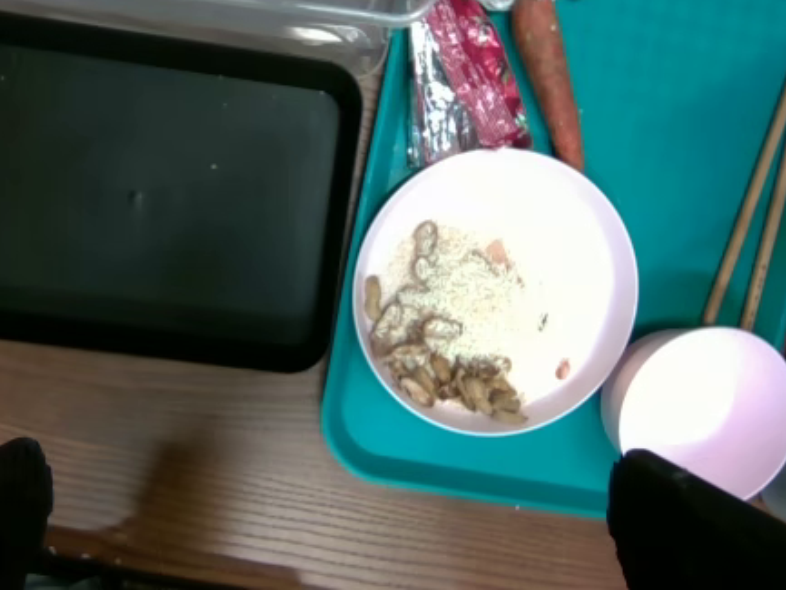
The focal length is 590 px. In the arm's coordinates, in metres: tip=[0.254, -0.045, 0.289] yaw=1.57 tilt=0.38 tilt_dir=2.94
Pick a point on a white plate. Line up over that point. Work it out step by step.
White plate: at (509, 193)
Where the gripper would land: (293, 279)
Error right in the image ≈ 0.139 m
Error up in the image ≈ 0.057 m
Image right, in the arm's axes = (cos(yaw), sin(yaw)) = (cos(1.57), sin(1.57)) = (0.001, 1.000)
Image up, in the arm's axes = (-sin(yaw), cos(yaw)) = (-1.000, 0.001)
Move = error right · image right + error up · image up = 0.139 · (0.001, 1.000) + 0.057 · (-1.000, 0.001) = (-0.057, 0.139) m
New position = tip + move = (0.254, -0.045) + (-0.057, 0.139) = (0.197, 0.094) m
Length of the move = √((-0.057)² + 0.139²) = 0.150 m
Lined up before moving (within 0.02 m)? 0.150 ≥ 0.02, so no
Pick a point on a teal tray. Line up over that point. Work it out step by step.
Teal tray: at (683, 37)
Where the gripper would land: (293, 279)
Error right in the image ≈ 0.258 m
Error up in the image ≈ 0.163 m
Image right, in the arm's axes = (cos(yaw), sin(yaw)) = (cos(1.57), sin(1.57)) = (0.001, 1.000)
Image up, in the arm's axes = (-sin(yaw), cos(yaw)) = (-1.000, 0.001)
Move = error right · image right + error up · image up = 0.258 · (0.001, 1.000) + 0.163 · (-1.000, 0.001) = (-0.163, 0.258) m
New position = tip + move = (0.254, -0.045) + (-0.163, 0.258) = (0.091, 0.213) m
Length of the move = √((-0.163)² + 0.258²) = 0.305 m
Lined up before moving (within 0.02 m)? 0.305 ≥ 0.02, so no
